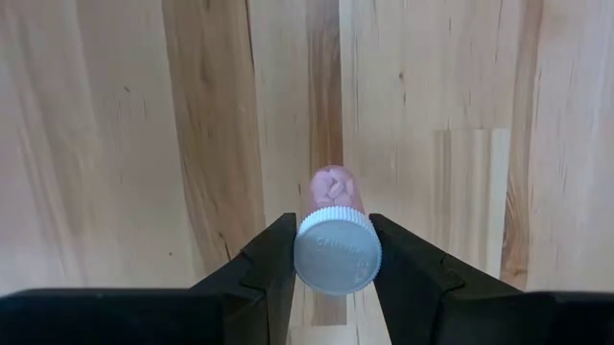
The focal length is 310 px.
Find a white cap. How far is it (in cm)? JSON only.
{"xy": [338, 247], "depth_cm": 9.1}
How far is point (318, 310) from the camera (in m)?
0.186
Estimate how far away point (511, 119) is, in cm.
16.0
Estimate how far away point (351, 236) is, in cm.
9.0
